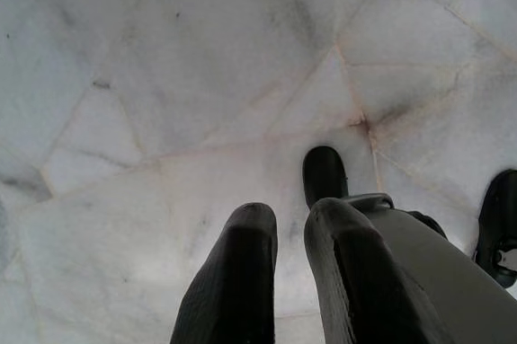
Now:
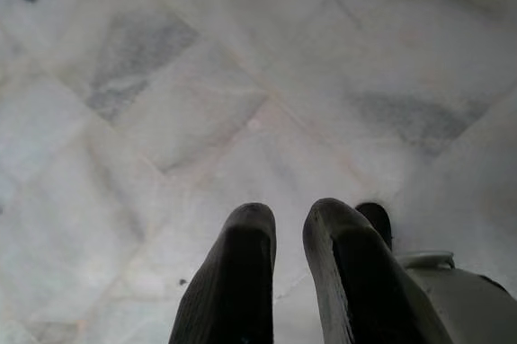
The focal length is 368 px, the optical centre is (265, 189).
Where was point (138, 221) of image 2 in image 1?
hidden
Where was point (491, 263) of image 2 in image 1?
out of view
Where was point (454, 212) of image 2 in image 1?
out of view
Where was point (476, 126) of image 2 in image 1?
out of view
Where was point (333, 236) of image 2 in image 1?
on the gripper
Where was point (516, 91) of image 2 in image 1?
out of view
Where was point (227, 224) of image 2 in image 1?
on the gripper
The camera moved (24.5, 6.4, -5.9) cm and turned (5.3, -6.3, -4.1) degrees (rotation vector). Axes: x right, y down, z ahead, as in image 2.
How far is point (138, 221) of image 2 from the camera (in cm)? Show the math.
In image 1: hidden, so can't triangulate
Depth ≈ 71.4 cm
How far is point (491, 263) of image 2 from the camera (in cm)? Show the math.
In image 1: out of view, so can't triangulate
Depth ≈ 58.1 cm
